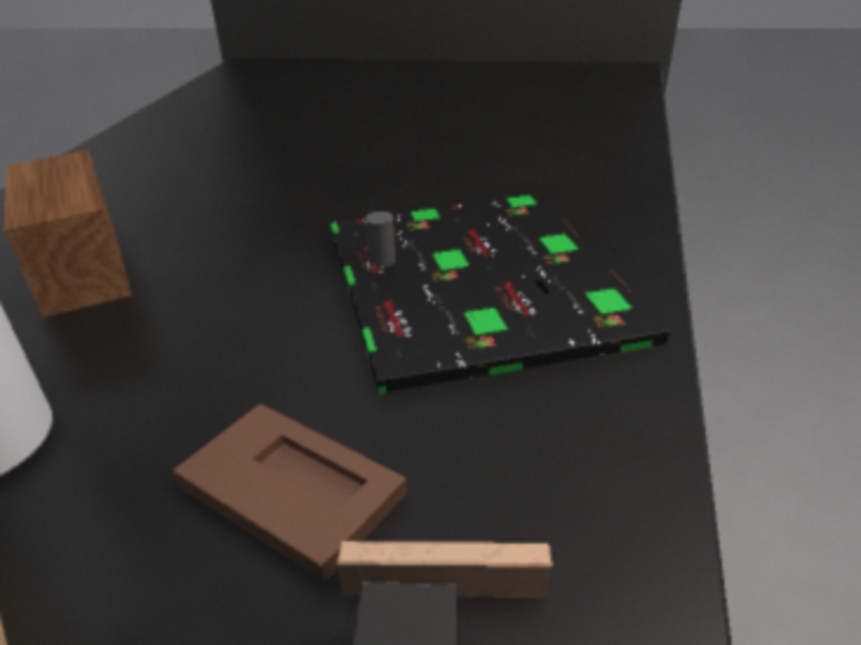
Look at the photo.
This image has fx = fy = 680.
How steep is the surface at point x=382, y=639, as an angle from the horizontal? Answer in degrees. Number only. 0
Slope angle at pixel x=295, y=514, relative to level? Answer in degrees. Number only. 0
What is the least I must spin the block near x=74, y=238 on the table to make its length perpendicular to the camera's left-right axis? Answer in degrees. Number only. 26
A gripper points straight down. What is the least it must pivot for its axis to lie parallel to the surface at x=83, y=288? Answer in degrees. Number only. 0
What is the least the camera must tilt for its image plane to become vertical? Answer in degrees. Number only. 34
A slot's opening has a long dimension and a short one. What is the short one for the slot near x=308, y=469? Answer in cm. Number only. 2
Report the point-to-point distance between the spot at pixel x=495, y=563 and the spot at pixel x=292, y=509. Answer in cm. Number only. 8
